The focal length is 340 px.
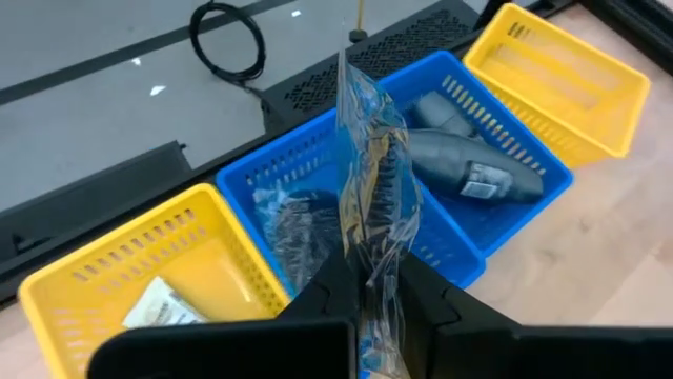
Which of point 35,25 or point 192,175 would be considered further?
point 35,25

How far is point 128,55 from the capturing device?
52.88 inches

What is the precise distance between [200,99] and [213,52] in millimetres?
228

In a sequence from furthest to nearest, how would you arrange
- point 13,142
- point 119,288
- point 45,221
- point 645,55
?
1. point 13,142
2. point 45,221
3. point 645,55
4. point 119,288

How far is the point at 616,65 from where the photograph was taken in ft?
1.06

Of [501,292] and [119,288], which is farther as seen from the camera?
[501,292]

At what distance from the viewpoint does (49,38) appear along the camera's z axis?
4.401 ft

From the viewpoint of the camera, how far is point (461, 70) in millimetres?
287

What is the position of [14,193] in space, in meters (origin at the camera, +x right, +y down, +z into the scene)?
(-1.029, 0.001, 1.067)

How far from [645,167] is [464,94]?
22.1 cm

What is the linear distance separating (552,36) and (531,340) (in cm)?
39.9

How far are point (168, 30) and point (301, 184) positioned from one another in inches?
58.87

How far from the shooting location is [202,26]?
4.645ft

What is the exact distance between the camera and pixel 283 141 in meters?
0.24

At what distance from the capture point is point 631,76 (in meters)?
0.32

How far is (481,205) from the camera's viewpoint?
28.3 centimetres

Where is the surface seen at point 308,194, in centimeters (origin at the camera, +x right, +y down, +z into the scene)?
(-2.0, 0.1, 22.9)

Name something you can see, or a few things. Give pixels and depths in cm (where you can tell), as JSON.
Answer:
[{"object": "white tube", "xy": [158, 305], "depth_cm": 22.6}, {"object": "clear pouch", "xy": [370, 167]}]
